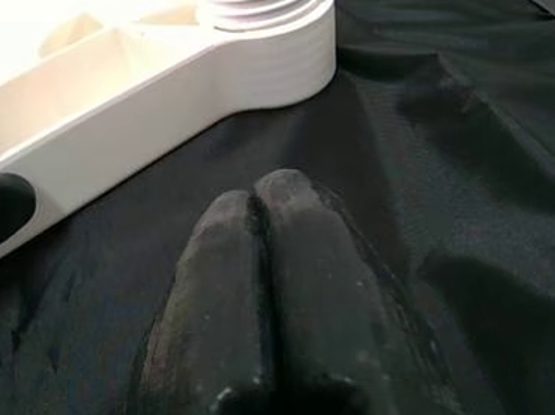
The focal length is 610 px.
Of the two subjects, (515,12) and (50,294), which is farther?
(515,12)

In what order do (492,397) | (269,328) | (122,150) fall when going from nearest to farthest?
(269,328) < (492,397) < (122,150)

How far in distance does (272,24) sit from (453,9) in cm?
11.0

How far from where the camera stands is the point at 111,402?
0.153 m

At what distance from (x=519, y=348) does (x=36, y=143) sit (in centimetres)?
14.0

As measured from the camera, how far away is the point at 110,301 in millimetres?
174

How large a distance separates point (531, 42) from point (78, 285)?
0.194m

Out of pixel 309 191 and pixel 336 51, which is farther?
pixel 336 51

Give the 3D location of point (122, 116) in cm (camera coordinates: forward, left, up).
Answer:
(19.4, 5.1, 3.0)

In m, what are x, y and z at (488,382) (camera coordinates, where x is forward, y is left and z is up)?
(0.143, -0.046, -0.039)

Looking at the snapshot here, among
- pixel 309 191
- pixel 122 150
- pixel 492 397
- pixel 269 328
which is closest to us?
pixel 269 328

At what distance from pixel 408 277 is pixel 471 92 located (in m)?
0.081

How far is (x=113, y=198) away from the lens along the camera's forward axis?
20.6 cm

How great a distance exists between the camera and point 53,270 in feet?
0.603

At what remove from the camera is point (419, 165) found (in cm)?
19.8

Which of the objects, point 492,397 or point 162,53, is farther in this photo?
point 162,53

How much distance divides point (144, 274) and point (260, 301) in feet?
0.399

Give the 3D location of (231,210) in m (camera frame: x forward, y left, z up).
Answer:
(0.084, 0.006, 0.000)

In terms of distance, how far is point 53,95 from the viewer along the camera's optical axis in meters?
0.231

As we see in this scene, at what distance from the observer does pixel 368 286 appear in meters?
0.066

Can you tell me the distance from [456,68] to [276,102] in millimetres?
67

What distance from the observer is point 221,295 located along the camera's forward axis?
0.064 meters

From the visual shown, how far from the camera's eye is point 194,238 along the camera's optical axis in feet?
0.271
